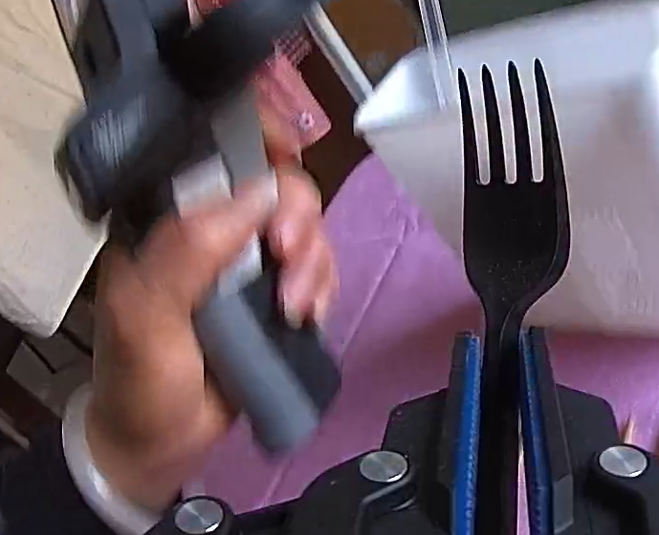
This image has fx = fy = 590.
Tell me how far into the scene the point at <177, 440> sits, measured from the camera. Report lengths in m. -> 0.201 metres
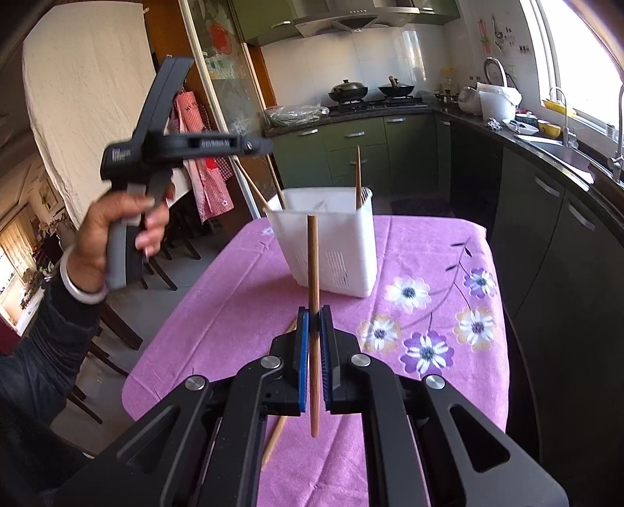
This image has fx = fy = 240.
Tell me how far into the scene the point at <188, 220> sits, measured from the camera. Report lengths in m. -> 2.256 metres
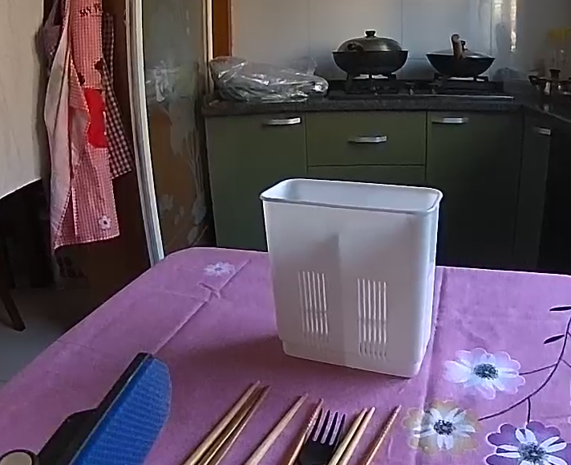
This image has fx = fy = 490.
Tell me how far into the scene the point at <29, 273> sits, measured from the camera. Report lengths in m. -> 2.263 metres
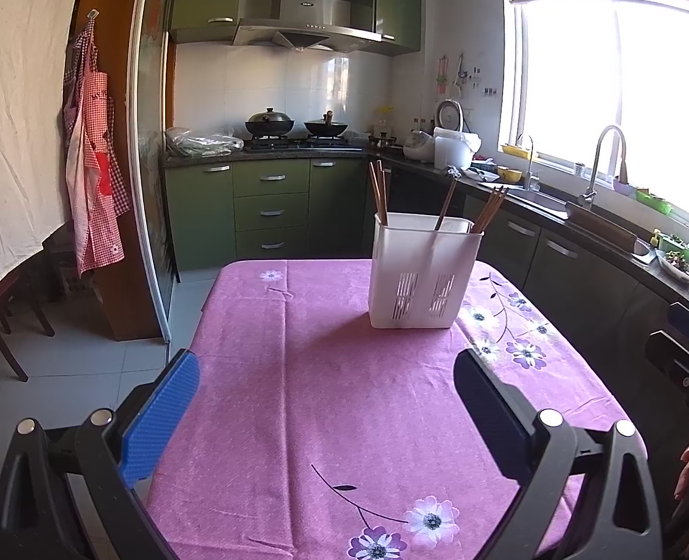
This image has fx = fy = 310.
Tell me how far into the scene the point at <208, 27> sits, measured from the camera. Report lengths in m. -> 1.259 metres
